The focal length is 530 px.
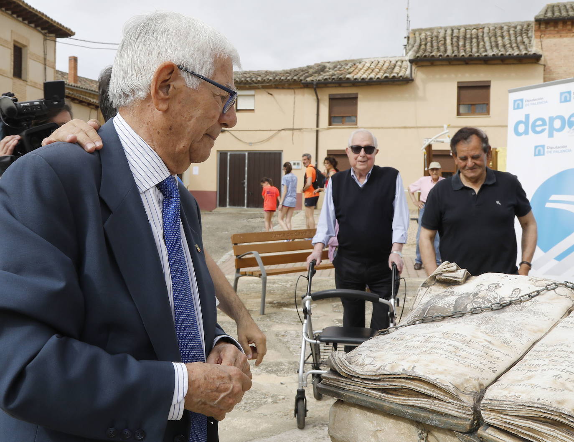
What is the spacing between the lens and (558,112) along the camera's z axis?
17.2 feet

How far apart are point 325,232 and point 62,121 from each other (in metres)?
2.29

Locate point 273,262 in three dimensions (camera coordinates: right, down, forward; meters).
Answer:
(-0.19, 0.58, 7.29)

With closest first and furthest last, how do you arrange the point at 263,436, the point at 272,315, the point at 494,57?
the point at 263,436, the point at 272,315, the point at 494,57

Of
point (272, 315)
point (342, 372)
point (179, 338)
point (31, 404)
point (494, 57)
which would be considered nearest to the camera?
point (31, 404)

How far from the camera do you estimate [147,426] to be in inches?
42.6

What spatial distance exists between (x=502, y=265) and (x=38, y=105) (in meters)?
3.01

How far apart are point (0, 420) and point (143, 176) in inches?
25.4

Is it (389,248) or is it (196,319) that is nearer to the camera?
(196,319)

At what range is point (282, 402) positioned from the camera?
384 cm

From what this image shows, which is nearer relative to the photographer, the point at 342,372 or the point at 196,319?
the point at 196,319

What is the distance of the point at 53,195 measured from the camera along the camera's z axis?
110cm

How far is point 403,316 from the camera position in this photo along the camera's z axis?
605 centimetres

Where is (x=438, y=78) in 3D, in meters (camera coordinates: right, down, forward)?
(6.49, -6.09, 22.50)

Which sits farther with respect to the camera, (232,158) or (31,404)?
(232,158)

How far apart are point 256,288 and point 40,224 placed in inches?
284

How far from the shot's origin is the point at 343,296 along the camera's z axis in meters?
3.56

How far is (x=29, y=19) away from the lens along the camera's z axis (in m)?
20.8

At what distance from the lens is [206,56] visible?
138cm

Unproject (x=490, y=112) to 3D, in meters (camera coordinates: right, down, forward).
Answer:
(8.60, -4.59, 22.22)

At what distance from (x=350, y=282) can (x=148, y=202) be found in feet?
10.5

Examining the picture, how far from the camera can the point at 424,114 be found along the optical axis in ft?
74.2

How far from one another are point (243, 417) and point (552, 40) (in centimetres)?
2411
